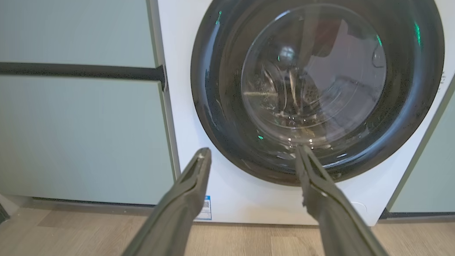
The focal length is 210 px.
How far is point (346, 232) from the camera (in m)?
0.06
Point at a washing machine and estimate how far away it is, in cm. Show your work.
Pixel: (313, 58)
Edge pixels: (170, 100), (441, 100)
Size in pixels = 441 − 170 = 271 px
Physical size ≈ 60.1 cm
Distance = focal length × physical size / size in pixels = 210 × 60.1 / 271 = 46.6 cm
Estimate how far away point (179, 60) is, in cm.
41.5
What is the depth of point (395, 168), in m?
0.56
